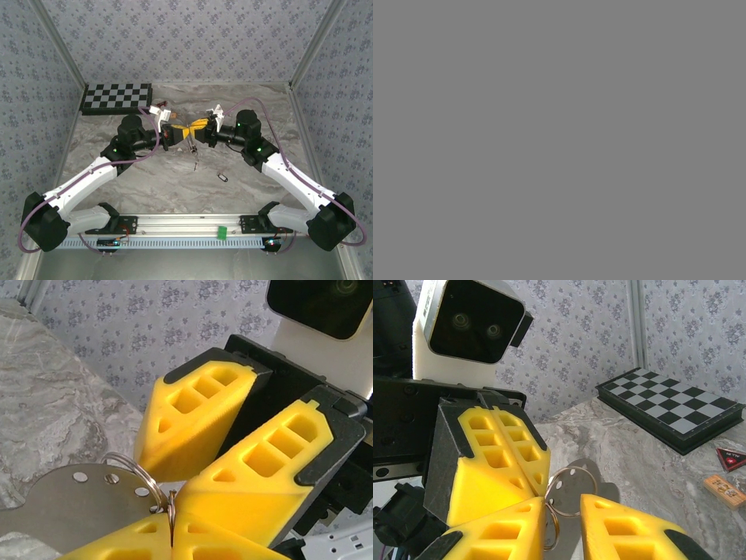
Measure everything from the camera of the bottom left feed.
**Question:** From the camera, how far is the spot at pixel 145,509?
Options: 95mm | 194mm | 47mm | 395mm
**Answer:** 95mm

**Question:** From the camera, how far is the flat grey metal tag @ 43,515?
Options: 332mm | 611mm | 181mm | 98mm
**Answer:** 98mm

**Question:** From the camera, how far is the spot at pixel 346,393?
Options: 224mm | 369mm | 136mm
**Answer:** 136mm

